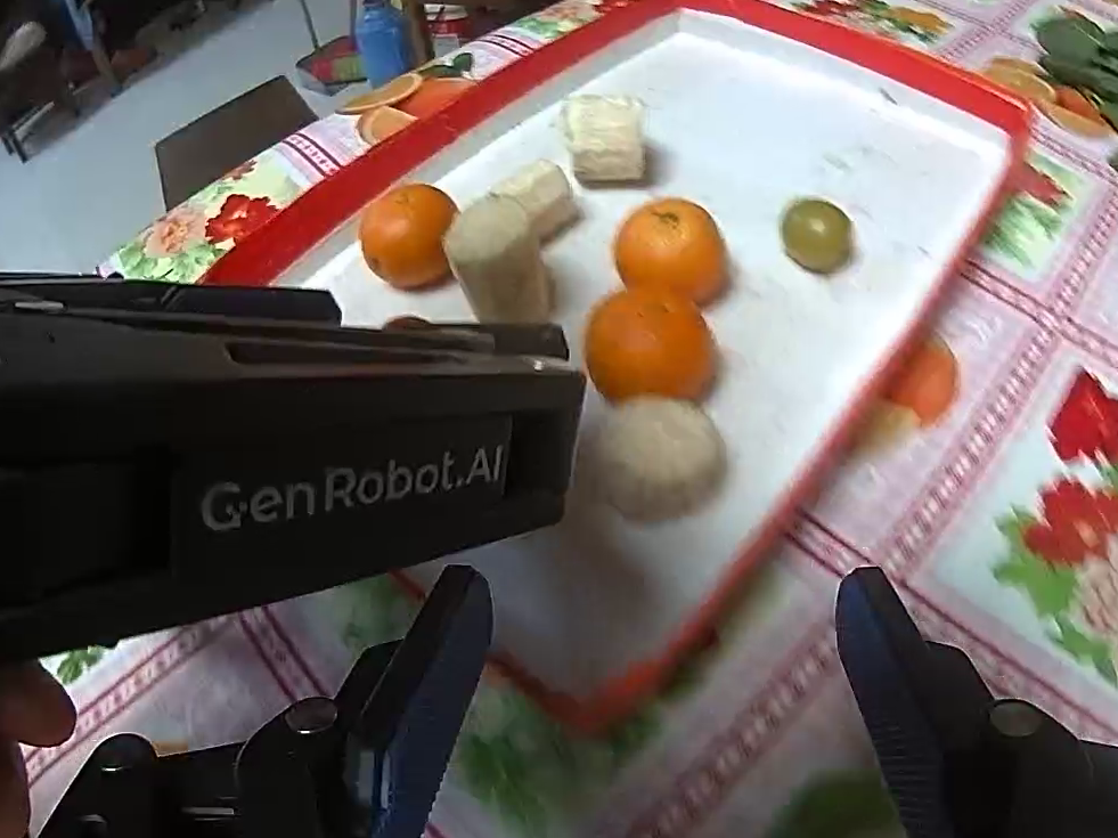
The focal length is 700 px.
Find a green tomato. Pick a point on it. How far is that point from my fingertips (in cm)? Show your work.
Where the fingertips would meet: at (662, 590), depth: about 12.9 cm
Green tomato: at (818, 234), depth: about 21.9 cm
Forward = object depth - fingertip depth = 21.9 - 12.9 = 9.0 cm
Right of the fingertips: about 5.2 cm
Down from the fingertips: about -9.0 cm
Straight-line distance = sqrt(forward^2 + right^2 + down^2) = sqrt(9.0^2 + 5.2^2 + (-9.0)^2) = 13.7 cm
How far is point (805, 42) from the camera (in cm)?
30.7
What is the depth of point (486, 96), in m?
0.276
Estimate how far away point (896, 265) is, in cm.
23.2
